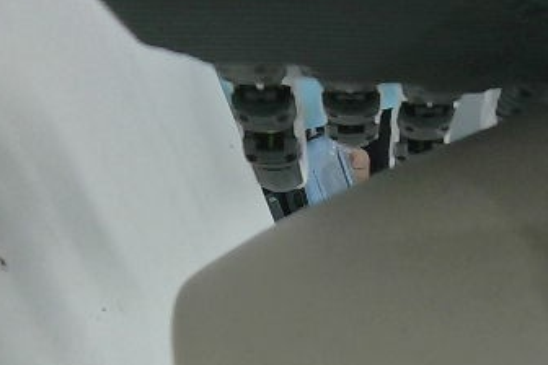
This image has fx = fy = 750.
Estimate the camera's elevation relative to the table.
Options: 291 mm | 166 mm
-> 166 mm
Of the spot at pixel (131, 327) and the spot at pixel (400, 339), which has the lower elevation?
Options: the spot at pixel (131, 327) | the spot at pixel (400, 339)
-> the spot at pixel (131, 327)
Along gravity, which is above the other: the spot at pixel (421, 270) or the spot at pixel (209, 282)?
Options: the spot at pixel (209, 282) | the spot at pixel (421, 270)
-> the spot at pixel (421, 270)
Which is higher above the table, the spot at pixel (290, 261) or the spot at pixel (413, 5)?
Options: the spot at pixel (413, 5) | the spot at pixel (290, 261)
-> the spot at pixel (413, 5)
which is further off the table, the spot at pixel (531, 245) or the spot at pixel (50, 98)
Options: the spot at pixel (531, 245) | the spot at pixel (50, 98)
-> the spot at pixel (531, 245)
